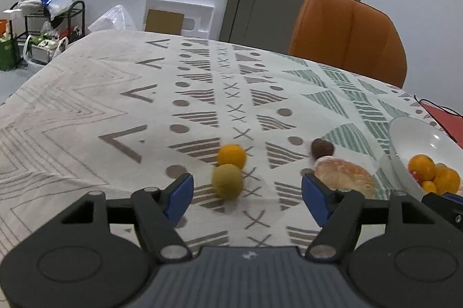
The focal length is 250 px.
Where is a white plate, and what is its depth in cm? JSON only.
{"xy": [414, 137], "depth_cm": 32.2}
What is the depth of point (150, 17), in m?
1.466
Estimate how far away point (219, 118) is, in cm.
27.3
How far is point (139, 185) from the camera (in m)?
0.183
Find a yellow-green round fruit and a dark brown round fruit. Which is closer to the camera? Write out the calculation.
Yellow-green round fruit: pixel (227, 181), depth ≈ 19.0 cm
Dark brown round fruit: pixel (320, 148), depth ≈ 25.8 cm
Comparison: 19.0 < 25.8
Answer: yellow-green round fruit
